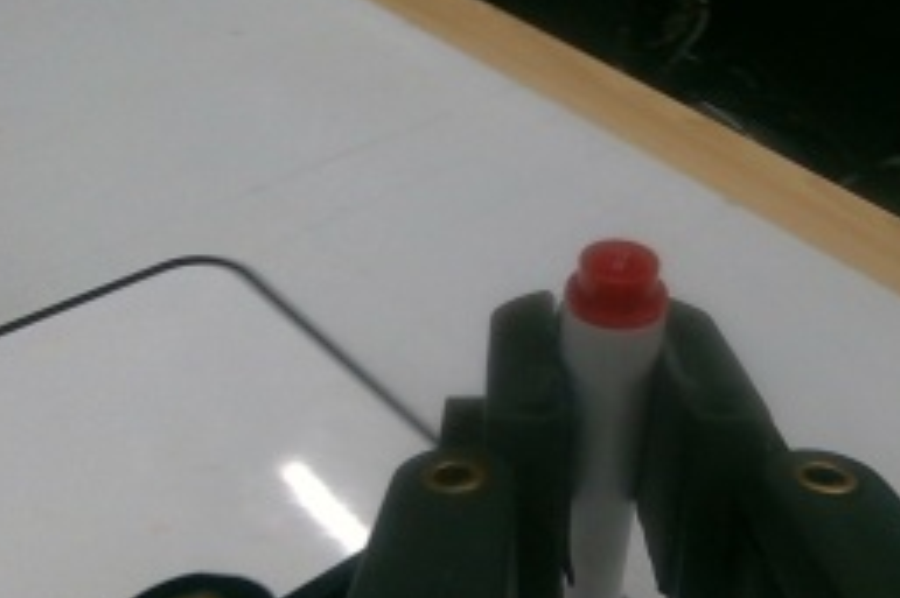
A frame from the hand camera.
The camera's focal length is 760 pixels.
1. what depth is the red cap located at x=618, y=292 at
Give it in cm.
I'd estimate 8.6 centimeters.
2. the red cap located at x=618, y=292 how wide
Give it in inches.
Around 0.4 inches across.
